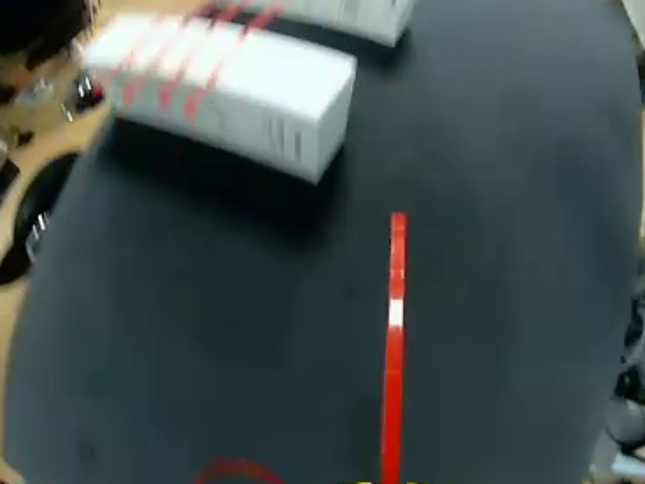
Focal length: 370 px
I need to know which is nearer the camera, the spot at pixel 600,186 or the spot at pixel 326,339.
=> Going with the spot at pixel 326,339.
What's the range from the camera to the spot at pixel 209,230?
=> I'd estimate 34.3 cm.
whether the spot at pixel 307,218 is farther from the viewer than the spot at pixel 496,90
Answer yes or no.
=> No.
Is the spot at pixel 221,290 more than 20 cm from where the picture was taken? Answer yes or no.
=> Yes.
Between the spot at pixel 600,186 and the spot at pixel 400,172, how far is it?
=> roughly 26.8 cm
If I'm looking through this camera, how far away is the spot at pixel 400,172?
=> 36.6 cm.
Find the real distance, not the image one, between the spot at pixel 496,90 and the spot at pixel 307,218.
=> Straight line: 29.1 cm.
